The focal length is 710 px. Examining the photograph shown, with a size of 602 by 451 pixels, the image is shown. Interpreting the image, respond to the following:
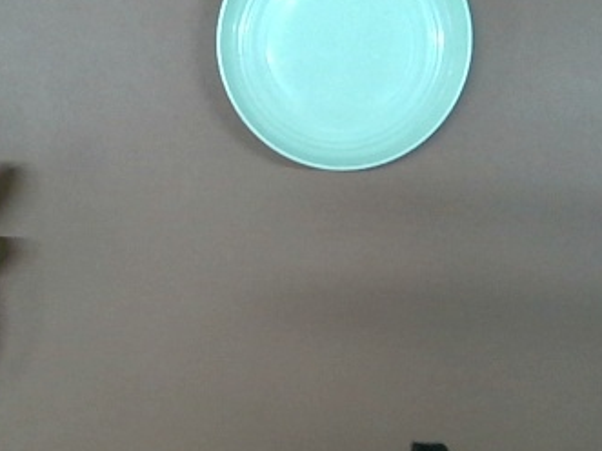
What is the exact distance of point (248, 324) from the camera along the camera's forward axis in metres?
0.601

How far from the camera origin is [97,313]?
588mm

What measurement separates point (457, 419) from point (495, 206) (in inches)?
7.45

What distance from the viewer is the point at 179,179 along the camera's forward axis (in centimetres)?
57.7

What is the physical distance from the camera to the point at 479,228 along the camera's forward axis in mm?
605

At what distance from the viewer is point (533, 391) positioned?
63.2cm

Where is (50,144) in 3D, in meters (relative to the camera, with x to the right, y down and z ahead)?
(-0.206, -0.066, 0.563)

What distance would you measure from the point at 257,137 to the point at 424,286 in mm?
190

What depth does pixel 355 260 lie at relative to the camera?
1.970 feet

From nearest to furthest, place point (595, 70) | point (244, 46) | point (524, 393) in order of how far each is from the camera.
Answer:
point (244, 46)
point (595, 70)
point (524, 393)

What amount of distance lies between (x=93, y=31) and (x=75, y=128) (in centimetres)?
7.9

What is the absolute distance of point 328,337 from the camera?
0.609m

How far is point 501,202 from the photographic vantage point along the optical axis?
0.604 metres

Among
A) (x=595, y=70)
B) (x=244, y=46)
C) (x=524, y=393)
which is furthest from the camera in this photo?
(x=524, y=393)

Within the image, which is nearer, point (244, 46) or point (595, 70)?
point (244, 46)

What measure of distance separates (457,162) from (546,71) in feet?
0.337

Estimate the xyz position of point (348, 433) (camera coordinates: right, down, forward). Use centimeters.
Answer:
(4.1, 18.2, 62.4)

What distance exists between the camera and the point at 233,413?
2.008ft

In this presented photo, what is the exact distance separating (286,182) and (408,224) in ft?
0.355

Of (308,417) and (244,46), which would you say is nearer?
(244,46)

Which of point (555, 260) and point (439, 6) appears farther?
point (555, 260)

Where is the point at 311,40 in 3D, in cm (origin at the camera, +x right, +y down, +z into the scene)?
(0.8, -14.8, 56.5)

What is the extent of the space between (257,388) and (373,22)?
32.0cm
